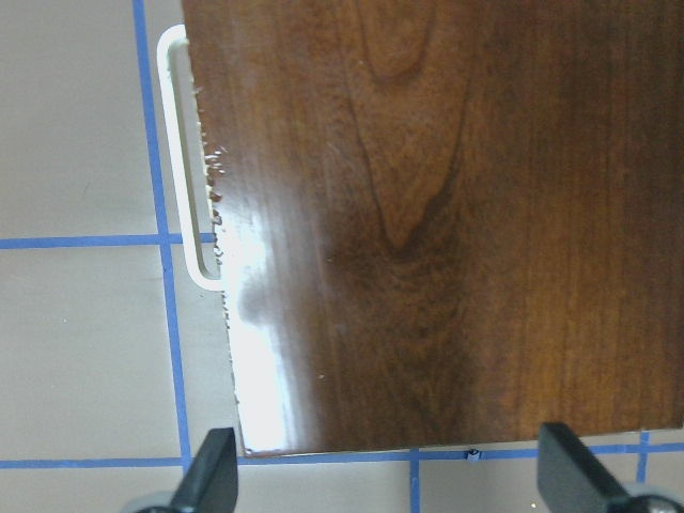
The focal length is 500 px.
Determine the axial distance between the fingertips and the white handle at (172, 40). ~0.161 metres
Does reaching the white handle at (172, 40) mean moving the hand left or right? Left
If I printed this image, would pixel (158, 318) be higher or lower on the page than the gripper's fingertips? Higher
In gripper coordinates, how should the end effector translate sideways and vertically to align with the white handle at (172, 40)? 0.119 metres to the left; 0.173 metres up
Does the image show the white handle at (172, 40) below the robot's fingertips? No
